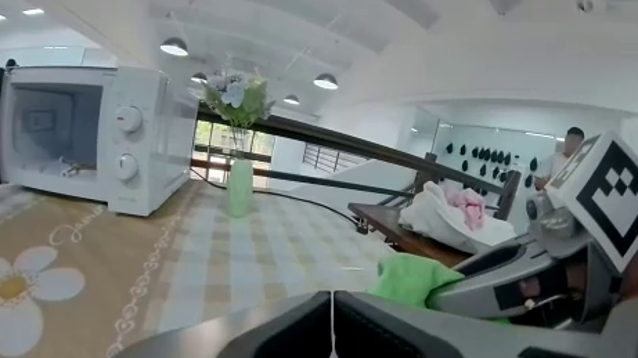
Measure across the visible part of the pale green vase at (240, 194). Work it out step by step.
Actual size ≈ 12.2 cm
Opposite edges: (240, 159), (240, 216)
Size in pixels = 216 − 159 = 57 px
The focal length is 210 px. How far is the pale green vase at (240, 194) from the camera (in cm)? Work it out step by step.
Depth = focal length × actual size / size in pixels = 210 × 12.2 / 57 = 44.9 cm
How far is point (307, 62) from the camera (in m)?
5.081
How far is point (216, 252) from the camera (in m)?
0.294
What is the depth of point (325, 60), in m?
4.886
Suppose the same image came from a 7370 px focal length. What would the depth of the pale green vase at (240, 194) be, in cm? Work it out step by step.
Depth = focal length × actual size / size in pixels = 7370 × 12.2 / 57 = 1577.4 cm
